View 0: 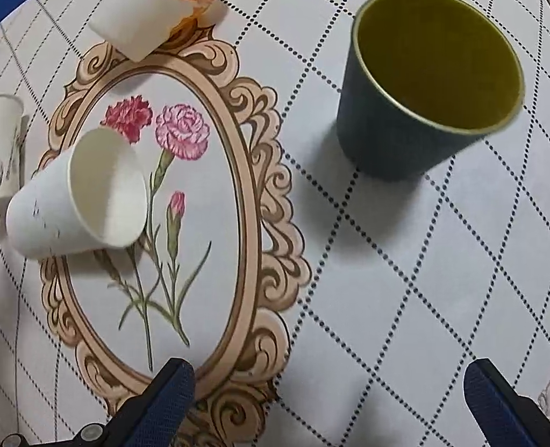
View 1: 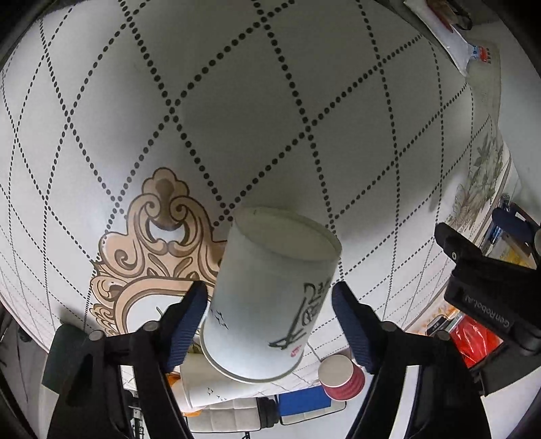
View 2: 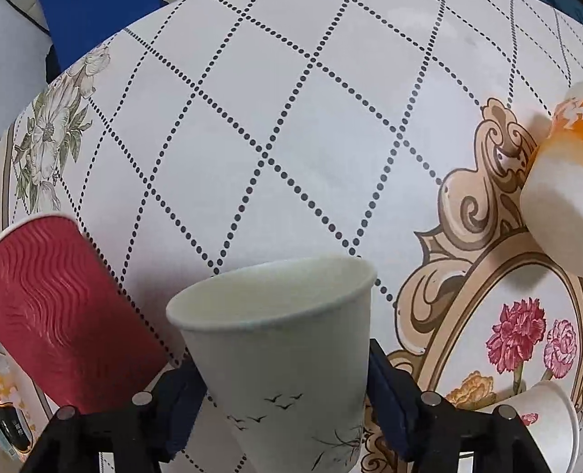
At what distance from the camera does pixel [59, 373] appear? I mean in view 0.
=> About 216 mm
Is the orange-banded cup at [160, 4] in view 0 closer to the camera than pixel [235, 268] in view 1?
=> No
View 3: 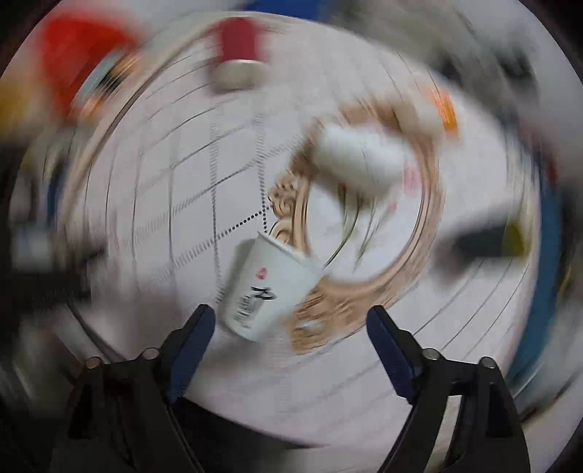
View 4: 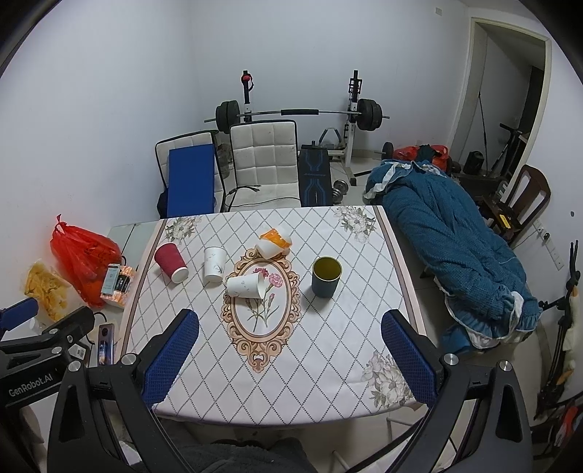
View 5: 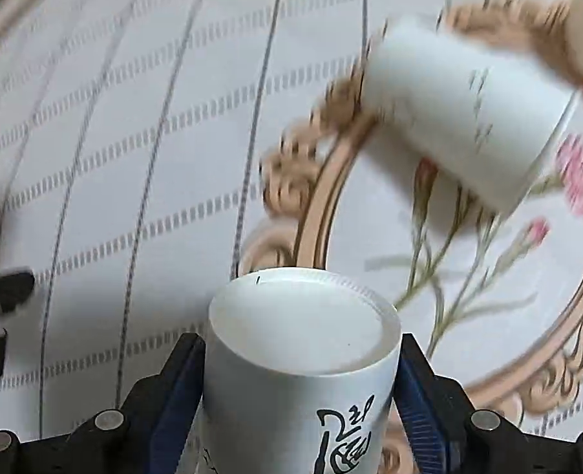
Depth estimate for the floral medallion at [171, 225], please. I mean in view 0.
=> About 215 mm
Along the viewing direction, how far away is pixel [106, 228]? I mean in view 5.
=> About 234 mm
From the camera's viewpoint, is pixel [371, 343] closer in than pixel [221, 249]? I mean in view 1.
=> Yes
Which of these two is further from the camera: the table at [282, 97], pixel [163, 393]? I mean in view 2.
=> The table at [282, 97]
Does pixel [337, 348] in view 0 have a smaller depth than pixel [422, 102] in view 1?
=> No
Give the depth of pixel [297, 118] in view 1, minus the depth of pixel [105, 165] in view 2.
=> -83 mm
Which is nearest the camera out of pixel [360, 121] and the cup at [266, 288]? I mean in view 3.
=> The cup at [266, 288]
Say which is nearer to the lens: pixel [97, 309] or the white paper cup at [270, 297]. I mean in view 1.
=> The white paper cup at [270, 297]
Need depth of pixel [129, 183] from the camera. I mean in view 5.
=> About 239 mm
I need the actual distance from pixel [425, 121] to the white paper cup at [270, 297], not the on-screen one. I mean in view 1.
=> About 128 mm
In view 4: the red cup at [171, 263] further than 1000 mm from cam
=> No
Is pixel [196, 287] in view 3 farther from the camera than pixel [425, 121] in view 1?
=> Yes
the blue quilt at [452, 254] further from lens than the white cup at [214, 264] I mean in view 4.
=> Yes
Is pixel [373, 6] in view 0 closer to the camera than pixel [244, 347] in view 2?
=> No
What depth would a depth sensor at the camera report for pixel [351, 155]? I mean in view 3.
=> About 208 mm
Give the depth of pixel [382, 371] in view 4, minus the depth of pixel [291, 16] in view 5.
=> 207 mm
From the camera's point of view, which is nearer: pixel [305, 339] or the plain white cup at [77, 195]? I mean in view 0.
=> The plain white cup at [77, 195]
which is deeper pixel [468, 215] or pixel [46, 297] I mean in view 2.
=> Pixel [468, 215]
